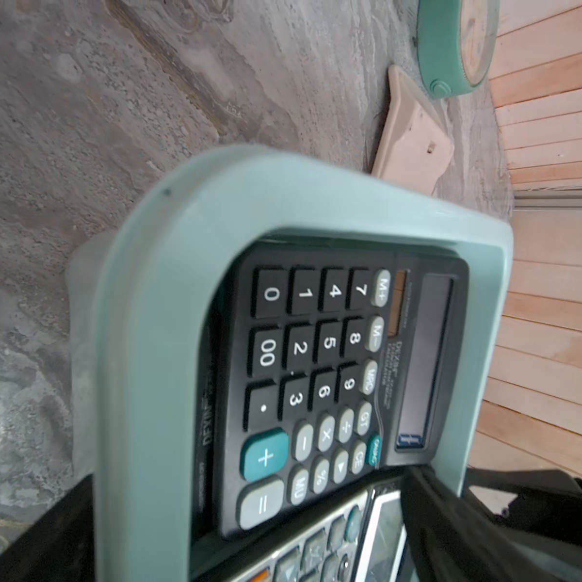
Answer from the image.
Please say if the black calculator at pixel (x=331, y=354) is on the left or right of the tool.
Should be right.
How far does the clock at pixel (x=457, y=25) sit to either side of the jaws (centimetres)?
Roughly 19.2 cm right.
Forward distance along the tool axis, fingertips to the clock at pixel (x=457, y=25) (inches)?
About 12.8 in along the axis.
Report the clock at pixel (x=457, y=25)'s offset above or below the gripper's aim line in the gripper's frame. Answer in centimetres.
Shift 16.5 cm up.
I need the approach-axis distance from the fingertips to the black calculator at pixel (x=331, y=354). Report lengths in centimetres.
3.3 cm from the fingertips.
